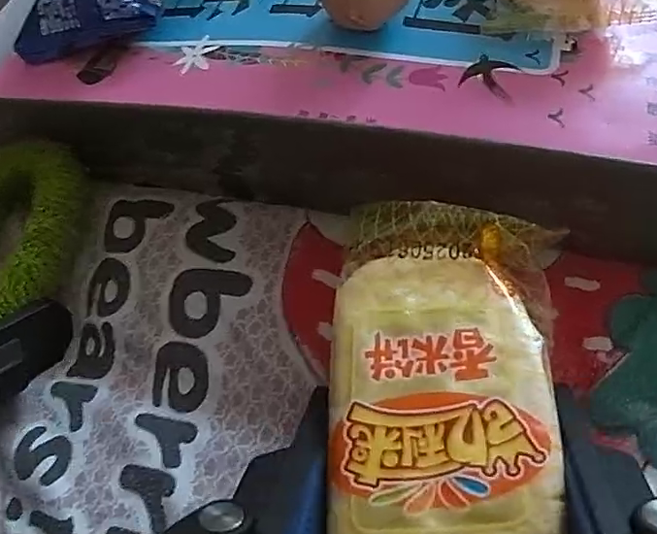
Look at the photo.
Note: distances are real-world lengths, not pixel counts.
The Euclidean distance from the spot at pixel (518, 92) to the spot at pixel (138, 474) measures 14.7 cm.
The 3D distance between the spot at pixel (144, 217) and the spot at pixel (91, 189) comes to 2.5 cm.
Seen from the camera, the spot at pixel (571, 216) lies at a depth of 12.9 cm.
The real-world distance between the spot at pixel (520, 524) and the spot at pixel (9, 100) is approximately 18.1 cm.
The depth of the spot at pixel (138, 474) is 12.7 cm.
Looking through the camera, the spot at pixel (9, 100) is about 16.6 cm away.
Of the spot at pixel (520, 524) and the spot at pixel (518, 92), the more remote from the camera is the spot at pixel (518, 92).
